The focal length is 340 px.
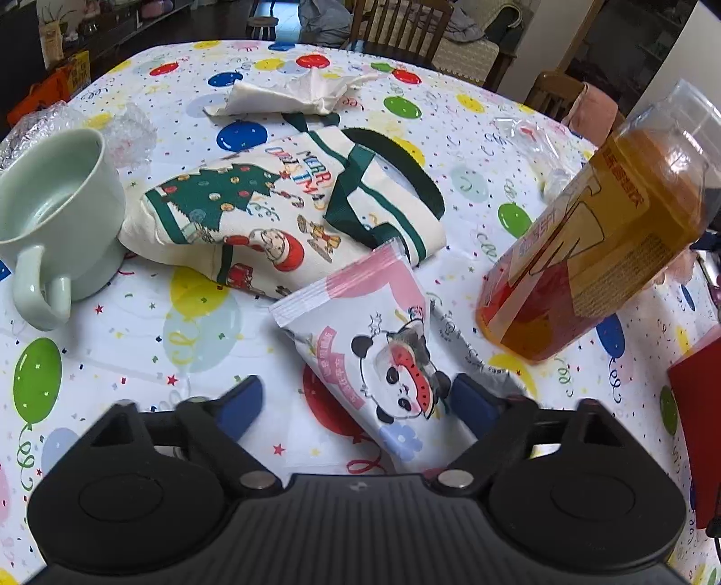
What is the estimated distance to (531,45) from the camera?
4.273 feet

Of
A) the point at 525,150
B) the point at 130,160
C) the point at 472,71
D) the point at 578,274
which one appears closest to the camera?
the point at 578,274

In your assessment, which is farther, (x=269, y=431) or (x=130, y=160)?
(x=130, y=160)

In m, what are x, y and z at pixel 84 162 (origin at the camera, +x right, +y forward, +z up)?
(-0.160, 0.136, 0.080)

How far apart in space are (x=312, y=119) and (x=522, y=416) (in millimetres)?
285

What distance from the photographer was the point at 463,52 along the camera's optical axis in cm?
131.0

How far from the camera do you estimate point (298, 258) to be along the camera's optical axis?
0.509ft

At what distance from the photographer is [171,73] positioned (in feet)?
0.952

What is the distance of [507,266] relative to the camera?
183mm

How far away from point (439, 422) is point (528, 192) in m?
0.262

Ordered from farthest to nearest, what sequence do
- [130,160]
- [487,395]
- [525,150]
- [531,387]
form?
1. [525,150]
2. [130,160]
3. [531,387]
4. [487,395]

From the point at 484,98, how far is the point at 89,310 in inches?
20.13

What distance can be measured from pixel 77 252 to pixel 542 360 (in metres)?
0.268

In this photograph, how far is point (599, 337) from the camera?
0.727ft

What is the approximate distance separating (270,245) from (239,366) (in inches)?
2.41

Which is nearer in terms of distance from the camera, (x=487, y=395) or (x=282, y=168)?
(x=487, y=395)

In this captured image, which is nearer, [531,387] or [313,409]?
[313,409]

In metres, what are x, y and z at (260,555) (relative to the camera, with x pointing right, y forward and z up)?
(-0.014, 0.038, -0.038)

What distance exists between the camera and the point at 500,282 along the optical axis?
18.5cm

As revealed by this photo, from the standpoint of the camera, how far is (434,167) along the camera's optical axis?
0.896 feet

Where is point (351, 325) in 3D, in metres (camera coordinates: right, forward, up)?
(-0.003, 0.145, -0.012)

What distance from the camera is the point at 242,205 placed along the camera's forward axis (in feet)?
0.496

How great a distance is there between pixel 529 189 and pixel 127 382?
14.36 inches
